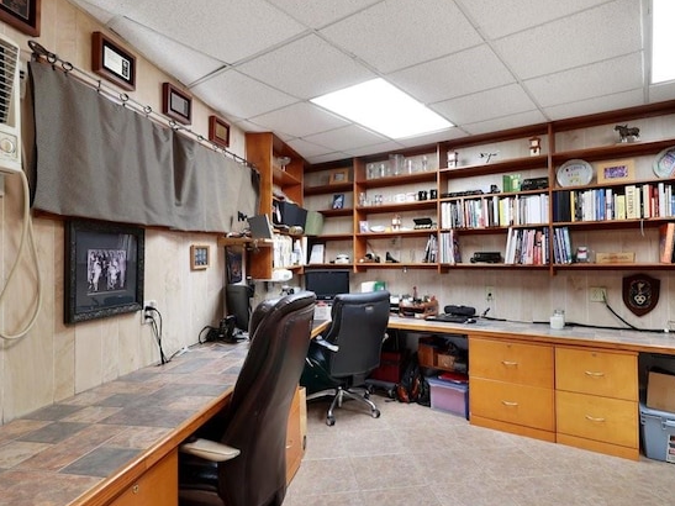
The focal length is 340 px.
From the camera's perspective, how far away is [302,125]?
2929 millimetres

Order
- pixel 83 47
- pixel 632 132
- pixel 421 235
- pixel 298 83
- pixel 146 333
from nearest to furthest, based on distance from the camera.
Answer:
pixel 83 47 → pixel 146 333 → pixel 298 83 → pixel 632 132 → pixel 421 235

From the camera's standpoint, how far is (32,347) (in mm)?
1323

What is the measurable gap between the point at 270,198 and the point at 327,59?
1.37m

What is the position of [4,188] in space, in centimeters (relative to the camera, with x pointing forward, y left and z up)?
(123, 120, 23)

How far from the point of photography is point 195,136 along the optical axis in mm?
2344

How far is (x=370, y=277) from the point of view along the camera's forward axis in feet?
13.1

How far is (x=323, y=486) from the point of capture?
1999 mm

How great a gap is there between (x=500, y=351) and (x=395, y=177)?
2.00 metres

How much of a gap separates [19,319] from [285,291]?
2050 mm

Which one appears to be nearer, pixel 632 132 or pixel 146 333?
pixel 146 333

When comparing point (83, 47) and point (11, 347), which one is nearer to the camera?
point (11, 347)

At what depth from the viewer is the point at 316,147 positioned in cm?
353

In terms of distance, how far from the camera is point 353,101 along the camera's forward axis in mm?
2567

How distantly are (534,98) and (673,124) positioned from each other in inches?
46.4

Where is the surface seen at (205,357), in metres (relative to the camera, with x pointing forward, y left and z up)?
(2.05, 0.80, -0.63)

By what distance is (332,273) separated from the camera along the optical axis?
152 inches

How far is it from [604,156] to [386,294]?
85.1 inches

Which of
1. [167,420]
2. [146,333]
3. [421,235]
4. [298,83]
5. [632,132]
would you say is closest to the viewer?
[167,420]

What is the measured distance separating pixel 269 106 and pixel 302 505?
2.59 metres

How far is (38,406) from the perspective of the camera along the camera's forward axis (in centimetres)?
132

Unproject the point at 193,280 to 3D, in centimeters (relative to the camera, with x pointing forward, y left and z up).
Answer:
(234, 100, -19)

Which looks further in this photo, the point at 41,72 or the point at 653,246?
the point at 653,246
